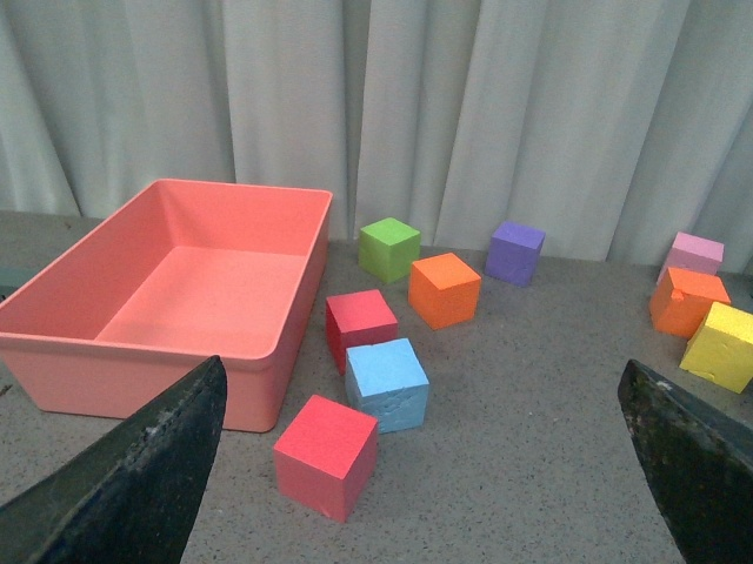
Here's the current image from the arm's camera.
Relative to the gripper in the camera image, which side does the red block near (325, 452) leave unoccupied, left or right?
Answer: right
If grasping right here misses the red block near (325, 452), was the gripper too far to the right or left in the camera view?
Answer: right
